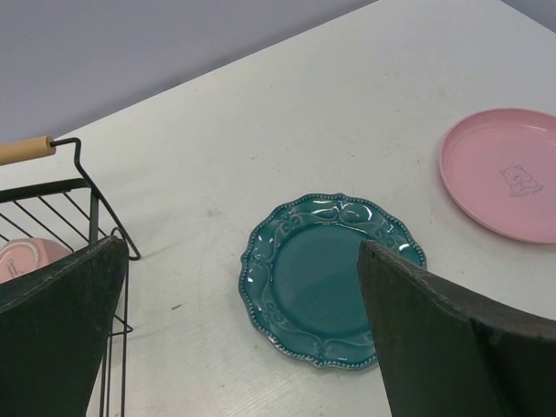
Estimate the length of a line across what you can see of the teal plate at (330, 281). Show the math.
True size ≈ 20.2 cm
Edge pixels: (284, 352), (366, 199)
Size in pixels = sqrt((366 - 284)^2 + (352 - 199)^2) = 174 px
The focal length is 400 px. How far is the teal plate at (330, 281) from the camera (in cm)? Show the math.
Depth = focal length * true size / size in pixels = 400 * 20.2 / 174 = 46.4 cm
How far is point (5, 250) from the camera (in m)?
0.37
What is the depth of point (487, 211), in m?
0.47
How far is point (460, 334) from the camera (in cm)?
7.5
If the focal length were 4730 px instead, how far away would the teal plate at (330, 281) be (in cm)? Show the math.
Depth = focal length * true size / size in pixels = 4730 * 20.2 / 174 = 549.1 cm
